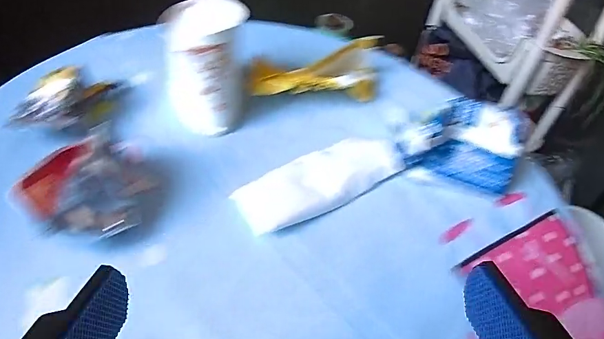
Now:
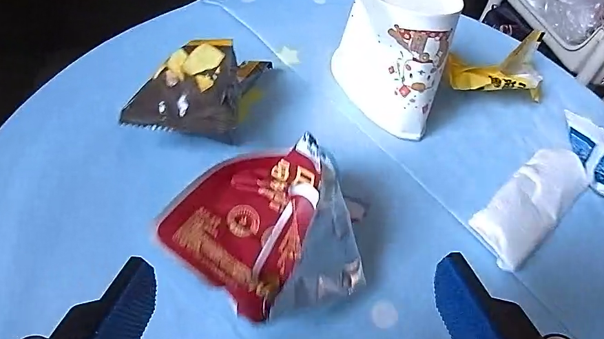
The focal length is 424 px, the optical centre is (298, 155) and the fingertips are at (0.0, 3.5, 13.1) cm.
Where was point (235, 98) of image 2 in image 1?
[79, 108]
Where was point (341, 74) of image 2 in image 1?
[170, 88]
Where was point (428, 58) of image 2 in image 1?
[206, 67]
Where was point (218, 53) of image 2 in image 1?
[65, 77]
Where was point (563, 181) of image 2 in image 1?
[358, 166]
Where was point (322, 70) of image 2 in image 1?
[161, 87]
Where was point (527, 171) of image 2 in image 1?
[309, 156]
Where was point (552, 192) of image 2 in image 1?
[337, 175]
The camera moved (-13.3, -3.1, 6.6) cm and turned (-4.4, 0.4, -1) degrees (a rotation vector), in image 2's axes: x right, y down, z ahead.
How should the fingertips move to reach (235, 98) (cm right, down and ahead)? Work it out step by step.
Same point in image 1: (79, 108)
Lens distortion: too large to triangulate
Estimated depth ~ 21.3 cm
Right of the camera = (x - centre x) * depth / focal length = (235 - 298) * 21.3 / 424 = -3.2 cm
Down from the camera = (y - centre y) * depth / focal length = (98 - 155) * 21.3 / 424 = -2.9 cm
Offset = (right, down, depth) - fingertips = (-3.2, -2.9, 21.3) - (0.0, 3.5, 13.1) = (-3.2, -6.4, 8.2) cm
Is that point where the fingertips would close? no
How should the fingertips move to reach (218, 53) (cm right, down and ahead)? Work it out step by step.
Same point in image 1: (65, 77)
Lens distortion: too large to triangulate
Estimated depth ~ 20.0 cm
Right of the camera ~ -3.9 cm
Down from the camera ~ -5.0 cm
Offset = (right, down, depth) - fingertips = (-3.9, -5.0, 20.0) - (0.0, 3.5, 13.1) = (-3.9, -8.5, 6.9) cm
Is that point where the fingertips would close? no
